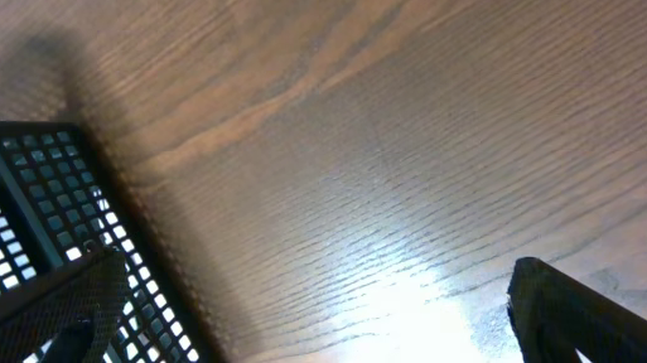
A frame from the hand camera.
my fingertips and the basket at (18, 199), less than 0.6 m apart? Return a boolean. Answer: True
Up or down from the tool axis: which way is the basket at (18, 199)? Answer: Down
